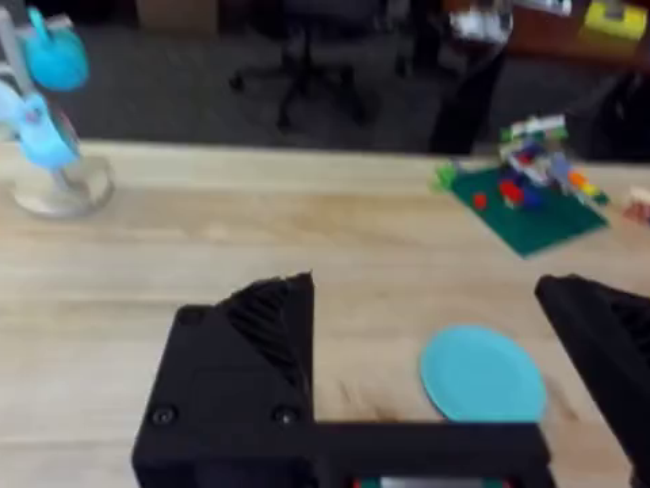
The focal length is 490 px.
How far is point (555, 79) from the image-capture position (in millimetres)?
3026

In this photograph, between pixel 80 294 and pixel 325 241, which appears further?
pixel 325 241

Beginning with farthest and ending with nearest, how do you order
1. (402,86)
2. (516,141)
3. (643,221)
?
(402,86) > (643,221) > (516,141)

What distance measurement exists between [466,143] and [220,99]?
1.323 metres

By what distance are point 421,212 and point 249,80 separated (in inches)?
87.57

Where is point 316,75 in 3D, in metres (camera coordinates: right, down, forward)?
(-0.047, -0.884, 2.596)

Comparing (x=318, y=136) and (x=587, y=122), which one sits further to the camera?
(x=587, y=122)

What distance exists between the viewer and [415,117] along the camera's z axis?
8.349 ft

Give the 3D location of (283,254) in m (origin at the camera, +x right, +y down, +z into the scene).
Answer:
(-0.046, 0.011, 0.545)

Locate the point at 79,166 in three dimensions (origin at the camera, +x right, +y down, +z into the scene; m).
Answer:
(-0.301, -0.095, 0.598)

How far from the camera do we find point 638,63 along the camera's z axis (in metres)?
1.404

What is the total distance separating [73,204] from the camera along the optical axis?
547 millimetres

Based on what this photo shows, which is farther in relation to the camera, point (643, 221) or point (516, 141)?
point (643, 221)

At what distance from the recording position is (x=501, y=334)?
50.3cm

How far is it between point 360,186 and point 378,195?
0.027 meters

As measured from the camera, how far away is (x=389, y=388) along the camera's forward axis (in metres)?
0.443

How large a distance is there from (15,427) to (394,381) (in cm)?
31.3

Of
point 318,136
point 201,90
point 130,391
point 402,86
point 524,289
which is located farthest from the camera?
point 402,86

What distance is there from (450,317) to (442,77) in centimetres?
267.1

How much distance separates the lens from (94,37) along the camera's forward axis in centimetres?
280.8

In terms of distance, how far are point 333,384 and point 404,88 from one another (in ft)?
8.392

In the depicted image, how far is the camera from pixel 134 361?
0.430 metres

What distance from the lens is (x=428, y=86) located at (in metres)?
2.823
